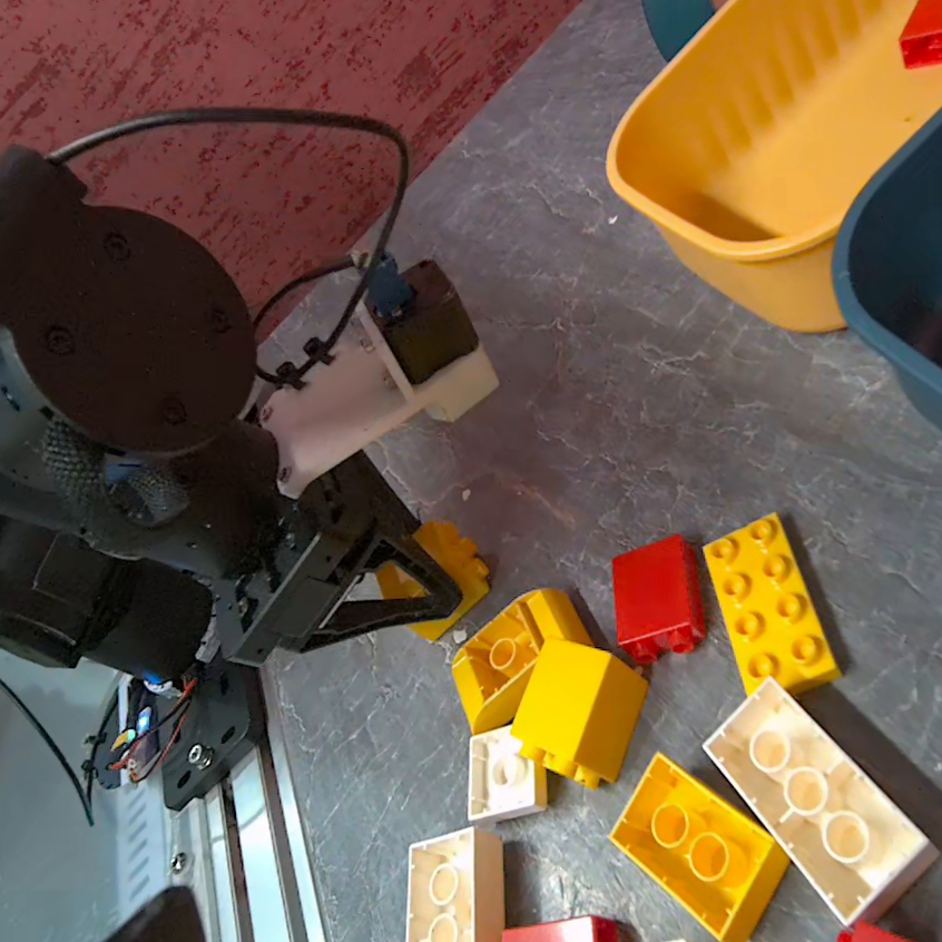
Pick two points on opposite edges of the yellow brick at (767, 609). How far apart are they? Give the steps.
True span ≈ 3.1 cm
Edge pixels: (725, 625), (808, 595)
Span in the image = √((808 - 725)² + (625 - 595)²) = 88 px
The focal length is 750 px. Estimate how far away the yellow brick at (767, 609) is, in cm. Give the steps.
Distance from the camera = focal length × true span / span in the image = 750 × 3.1 / 88 = 26.4 cm
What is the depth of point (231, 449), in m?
0.269
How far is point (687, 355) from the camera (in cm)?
37.0
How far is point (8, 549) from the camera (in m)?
0.358
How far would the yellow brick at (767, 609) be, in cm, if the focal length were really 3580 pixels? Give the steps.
Distance from the camera = focal length × true span / span in the image = 3580 × 3.1 / 88 = 126.1 cm
